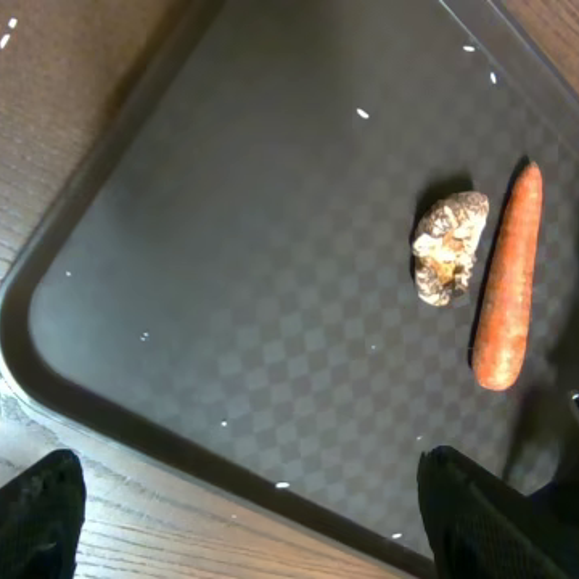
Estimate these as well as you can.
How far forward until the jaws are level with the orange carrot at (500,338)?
20.8 cm
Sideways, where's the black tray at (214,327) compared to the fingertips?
2.0 cm to the left
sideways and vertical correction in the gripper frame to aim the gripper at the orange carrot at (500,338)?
15.4 cm to the right; 9.7 cm down
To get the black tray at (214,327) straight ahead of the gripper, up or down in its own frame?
down
